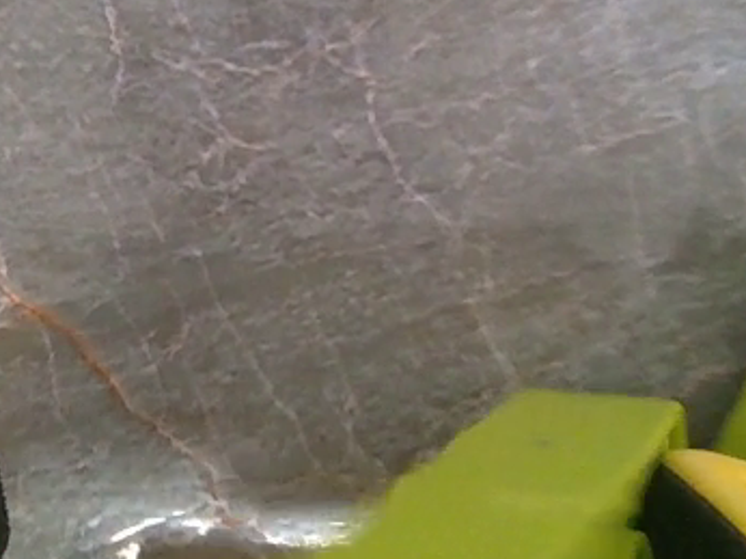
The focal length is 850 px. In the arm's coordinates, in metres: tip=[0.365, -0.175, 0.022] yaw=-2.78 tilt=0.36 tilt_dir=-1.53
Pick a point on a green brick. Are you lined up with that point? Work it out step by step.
Green brick: pixel (533, 540)
Where the gripper would land: (317, 488)
Gap right in the picture ≈ 0.019 m
Gap up in the picture ≈ 0.002 m
Picture right, in the arm's axes = (cos(yaw), sin(yaw)) = (cos(-2.78), sin(-2.78)) = (-0.935, -0.354)
Picture up, in the arm's axes = (-sin(yaw), cos(yaw)) = (0.354, -0.935)
Move = gap right × picture right + gap up × picture up = 0.019 × (-0.935, -0.354) + 0.002 × (0.354, -0.935) = (-0.017, -0.009) m
Goal = tip + move = (0.365, -0.175) + (-0.017, -0.009) = (0.348, -0.184) m
Length of the move = √((-0.017)² + (-0.009)²) = 0.019 m
Lined up (within 0.02 m)? 0.019 < 0.02, so yes
